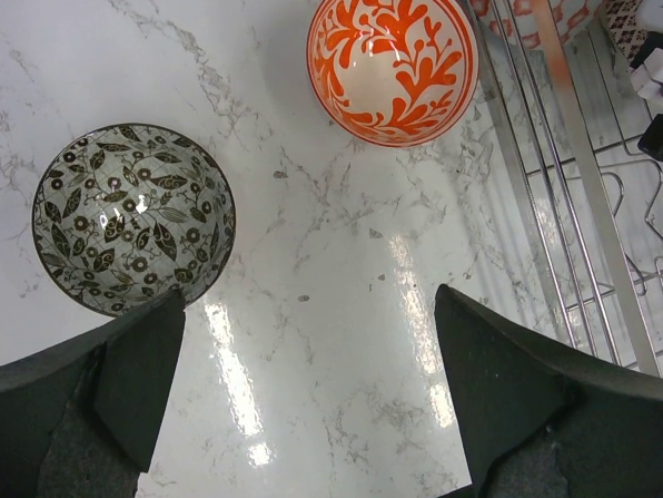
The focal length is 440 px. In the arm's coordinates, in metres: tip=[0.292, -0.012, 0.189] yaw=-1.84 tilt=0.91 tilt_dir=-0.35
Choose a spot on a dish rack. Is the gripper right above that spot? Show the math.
Dish rack: pixel (570, 115)
Spot straight below the gripper: (287, 274)
Gap right in the picture ~ 0.155 m
Gap up in the picture ~ 0.092 m
Picture right, in the arm's axes = (cos(yaw), sin(yaw)) = (cos(-1.84), sin(-1.84)) = (-0.266, -0.964)
Picture up, in the arm's axes = (-sin(yaw), cos(yaw)) = (0.964, -0.266)
Move = gap right * picture right + gap up * picture up = 0.155 * (-0.266, -0.964) + 0.092 * (0.964, -0.266) = (0.047, -0.174) m
Goal = tip + move = (0.292, -0.012) + (0.047, -0.174) = (0.339, -0.186) m
Length of the move = sqrt(0.047**2 + (-0.174)**2) = 0.180 m
Lined up (within 0.02 m)? 0.180 >= 0.02, so no
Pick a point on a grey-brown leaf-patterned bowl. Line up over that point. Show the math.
Grey-brown leaf-patterned bowl: pixel (135, 206)
Spot straight below the gripper: (287, 274)
Gap right in the picture ~ -0.107 m
Gap up in the picture ~ 0.049 m
Picture right, in the arm's axes = (cos(yaw), sin(yaw)) = (cos(-1.84), sin(-1.84)) = (-0.266, -0.964)
Picture up, in the arm's axes = (-sin(yaw), cos(yaw)) = (0.964, -0.266)
Move = gap right * picture right + gap up * picture up = -0.107 * (-0.266, -0.964) + 0.049 * (0.964, -0.266) = (0.076, 0.090) m
Goal = tip + move = (0.292, -0.012) + (0.076, 0.090) = (0.368, 0.078) m
Length of the move = sqrt(0.076**2 + 0.090**2) = 0.118 m
Lined up before moving (within 0.02 m)? 0.118 >= 0.02, so no
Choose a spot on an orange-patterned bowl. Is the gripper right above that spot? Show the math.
Orange-patterned bowl: pixel (392, 50)
Spot straight below the gripper: (287, 274)
Gap right in the picture ~ 0.077 m
Gap up in the picture ~ 0.164 m
Picture right, in the arm's axes = (cos(yaw), sin(yaw)) = (cos(-1.84), sin(-1.84)) = (-0.266, -0.964)
Picture up, in the arm's axes = (-sin(yaw), cos(yaw)) = (0.964, -0.266)
Move = gap right * picture right + gap up * picture up = 0.077 * (-0.266, -0.964) + 0.164 * (0.964, -0.266) = (0.138, -0.118) m
Goal = tip + move = (0.292, -0.012) + (0.138, -0.118) = (0.430, -0.130) m
Length of the move = sqrt(0.138**2 + (-0.118)**2) = 0.182 m
Lined up (within 0.02 m)? 0.182 >= 0.02, so no
